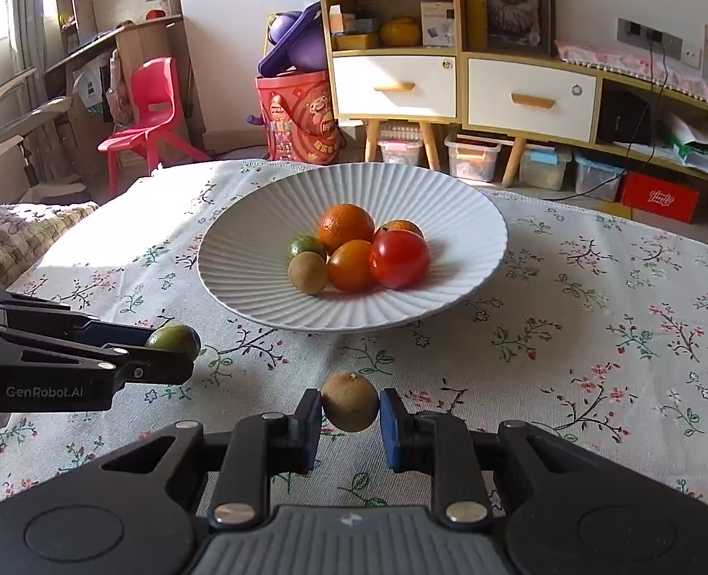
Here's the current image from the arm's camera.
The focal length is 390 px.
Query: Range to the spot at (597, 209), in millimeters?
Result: 1004 millimeters or so.
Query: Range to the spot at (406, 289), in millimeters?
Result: 238 millimeters or so.
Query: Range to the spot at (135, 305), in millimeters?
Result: 277 millimeters or so.
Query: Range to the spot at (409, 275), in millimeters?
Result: 229 millimeters or so.
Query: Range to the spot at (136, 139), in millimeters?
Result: 1131 millimeters or so.
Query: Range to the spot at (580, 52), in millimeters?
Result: 835 millimeters or so.
